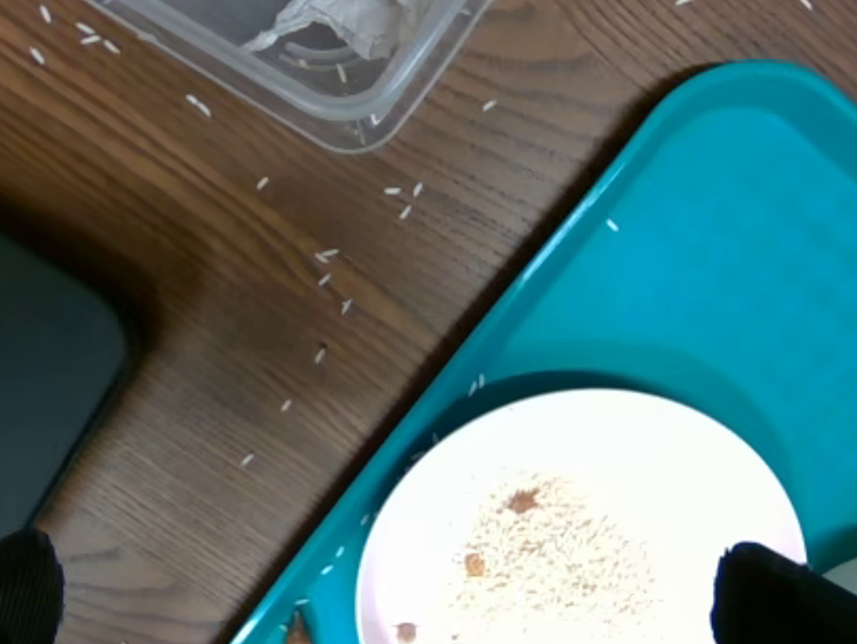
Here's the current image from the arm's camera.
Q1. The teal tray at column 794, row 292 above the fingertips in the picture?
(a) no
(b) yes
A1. (b)

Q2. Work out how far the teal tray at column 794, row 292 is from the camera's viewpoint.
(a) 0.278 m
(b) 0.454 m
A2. (a)

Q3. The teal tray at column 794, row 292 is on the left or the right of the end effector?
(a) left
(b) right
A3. (b)

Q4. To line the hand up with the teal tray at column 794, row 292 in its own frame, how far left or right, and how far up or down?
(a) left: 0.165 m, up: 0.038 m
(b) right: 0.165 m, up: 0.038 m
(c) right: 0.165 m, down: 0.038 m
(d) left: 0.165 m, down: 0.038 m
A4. (c)

